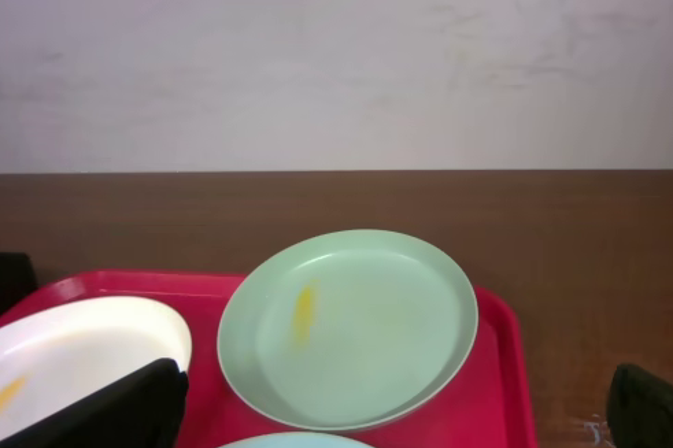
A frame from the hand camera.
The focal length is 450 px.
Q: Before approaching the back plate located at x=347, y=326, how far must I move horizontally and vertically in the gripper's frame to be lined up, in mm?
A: 37mm to the left and 146mm down
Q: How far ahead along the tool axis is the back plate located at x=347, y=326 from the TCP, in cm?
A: roughly 20.6cm
